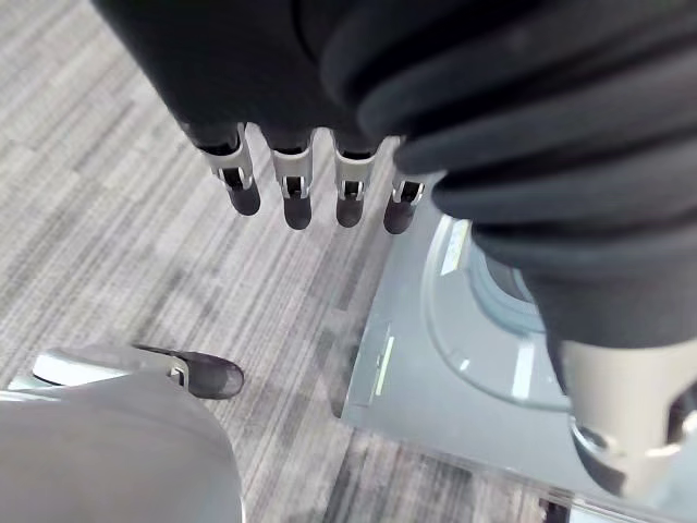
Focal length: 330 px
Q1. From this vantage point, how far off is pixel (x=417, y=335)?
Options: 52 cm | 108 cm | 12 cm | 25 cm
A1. 52 cm

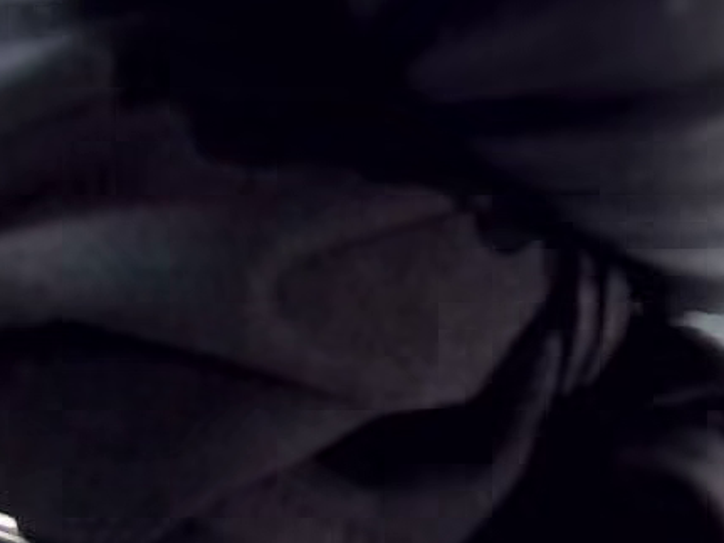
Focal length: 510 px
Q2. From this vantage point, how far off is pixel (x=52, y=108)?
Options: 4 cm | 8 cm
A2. 8 cm

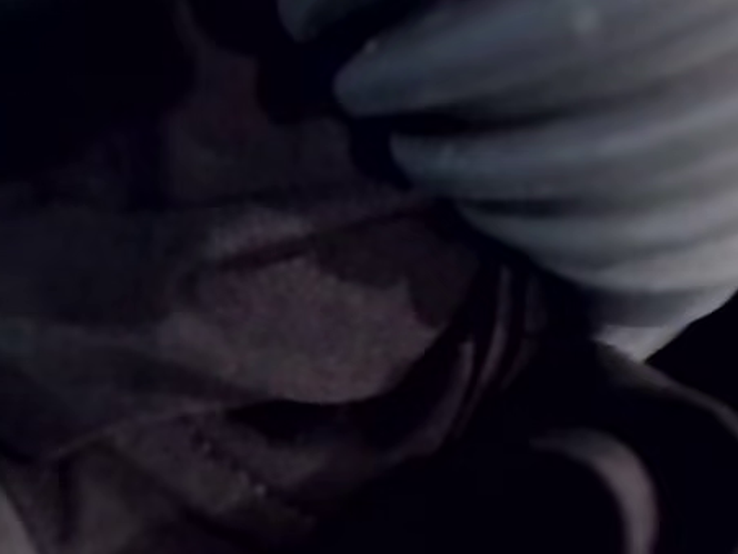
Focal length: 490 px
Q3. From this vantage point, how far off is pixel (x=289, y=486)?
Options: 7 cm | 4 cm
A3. 7 cm

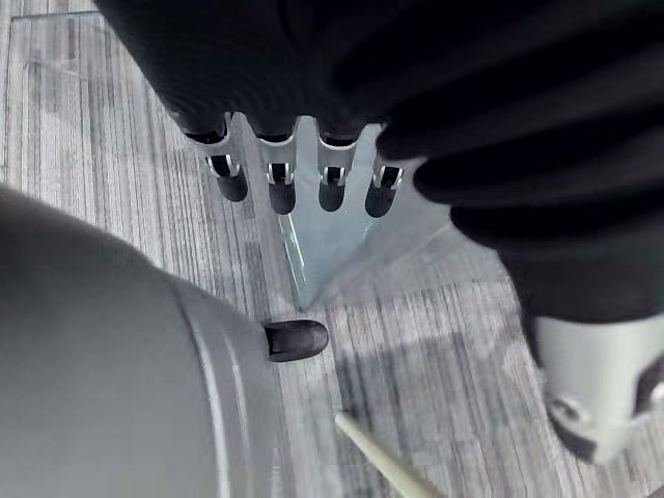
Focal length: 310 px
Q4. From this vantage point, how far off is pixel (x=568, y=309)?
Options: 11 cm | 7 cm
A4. 11 cm

